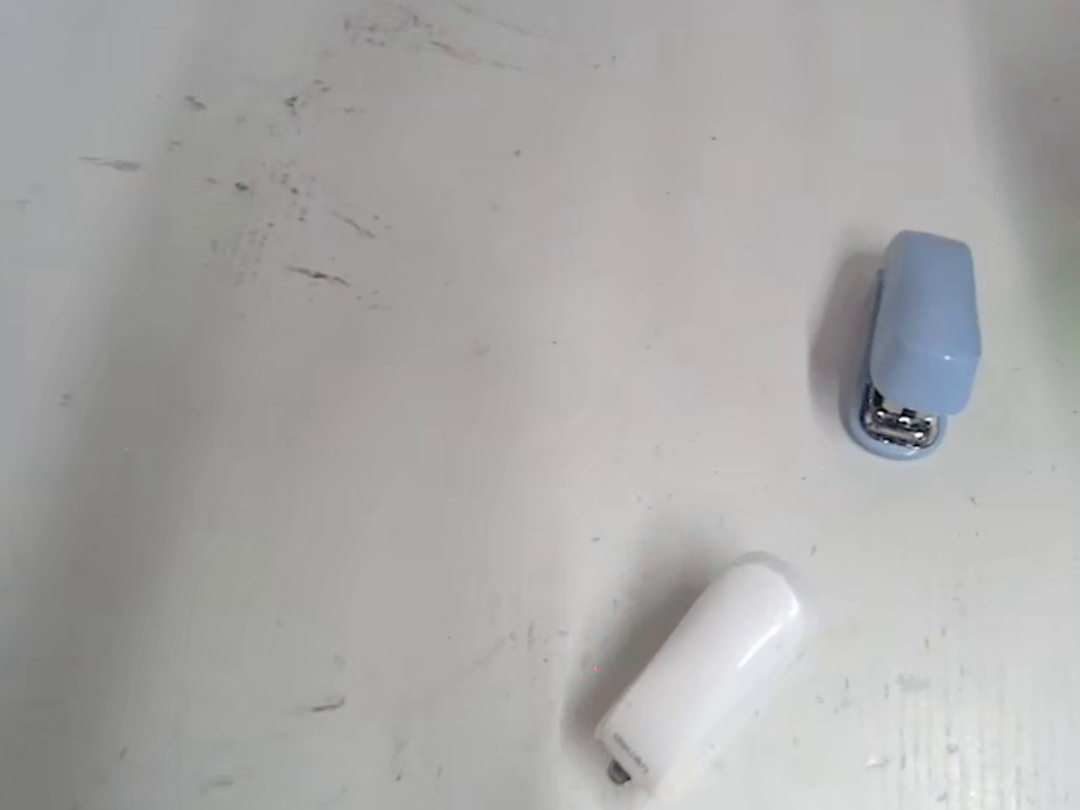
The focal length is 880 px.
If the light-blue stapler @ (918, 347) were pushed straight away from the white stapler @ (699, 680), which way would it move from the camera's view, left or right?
right
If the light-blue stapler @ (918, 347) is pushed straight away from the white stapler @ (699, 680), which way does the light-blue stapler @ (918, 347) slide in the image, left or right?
right
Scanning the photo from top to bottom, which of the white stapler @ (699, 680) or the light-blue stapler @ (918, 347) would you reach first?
the light-blue stapler
